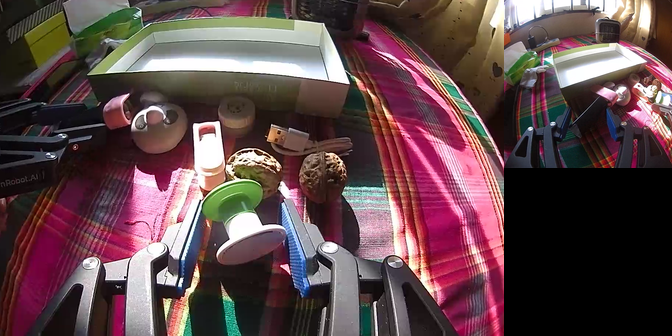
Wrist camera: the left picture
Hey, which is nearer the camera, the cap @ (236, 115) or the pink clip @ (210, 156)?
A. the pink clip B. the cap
A
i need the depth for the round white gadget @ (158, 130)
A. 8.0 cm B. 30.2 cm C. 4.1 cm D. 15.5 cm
D
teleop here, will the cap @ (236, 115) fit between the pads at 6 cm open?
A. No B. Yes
B
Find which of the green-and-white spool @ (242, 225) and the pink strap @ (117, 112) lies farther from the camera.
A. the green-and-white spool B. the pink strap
B
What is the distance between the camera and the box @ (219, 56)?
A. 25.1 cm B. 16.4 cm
A
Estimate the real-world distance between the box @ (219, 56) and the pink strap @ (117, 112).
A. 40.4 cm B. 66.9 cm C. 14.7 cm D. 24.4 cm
C
